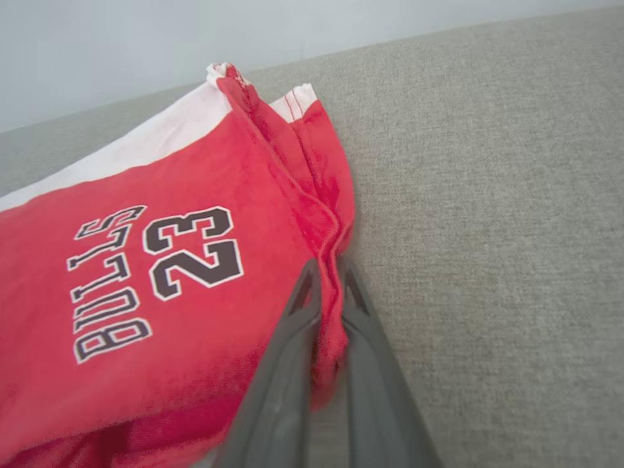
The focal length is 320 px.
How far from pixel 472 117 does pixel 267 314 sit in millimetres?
127

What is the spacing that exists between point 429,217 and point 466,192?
0.060 ft

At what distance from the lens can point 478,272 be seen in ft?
0.330

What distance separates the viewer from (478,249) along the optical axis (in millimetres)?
105

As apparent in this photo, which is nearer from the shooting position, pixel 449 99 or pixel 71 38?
pixel 449 99

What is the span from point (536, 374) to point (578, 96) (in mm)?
128

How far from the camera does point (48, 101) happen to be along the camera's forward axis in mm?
485

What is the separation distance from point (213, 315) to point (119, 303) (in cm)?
3.7

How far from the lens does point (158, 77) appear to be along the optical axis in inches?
17.28

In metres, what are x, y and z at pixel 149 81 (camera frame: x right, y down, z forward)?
(-0.209, -0.196, 0.445)

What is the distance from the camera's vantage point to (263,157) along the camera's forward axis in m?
0.150

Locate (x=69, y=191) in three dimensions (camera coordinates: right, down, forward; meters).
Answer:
(-0.119, -0.021, 0.168)

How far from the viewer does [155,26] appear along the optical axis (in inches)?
15.36

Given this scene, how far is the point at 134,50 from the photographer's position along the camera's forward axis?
415 mm

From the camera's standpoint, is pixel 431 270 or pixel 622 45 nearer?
pixel 431 270

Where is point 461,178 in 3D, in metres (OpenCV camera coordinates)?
(0.060, -0.022, 0.126)

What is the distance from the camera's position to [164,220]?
0.451ft

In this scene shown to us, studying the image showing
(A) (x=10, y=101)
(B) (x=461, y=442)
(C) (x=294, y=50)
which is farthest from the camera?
(A) (x=10, y=101)

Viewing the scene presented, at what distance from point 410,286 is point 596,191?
0.075 metres

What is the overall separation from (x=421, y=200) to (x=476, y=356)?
0.206 feet

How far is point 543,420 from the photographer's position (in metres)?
0.073

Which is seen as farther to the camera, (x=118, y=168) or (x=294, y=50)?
(x=294, y=50)

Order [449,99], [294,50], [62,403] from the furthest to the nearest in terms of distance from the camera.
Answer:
[294,50] > [449,99] > [62,403]
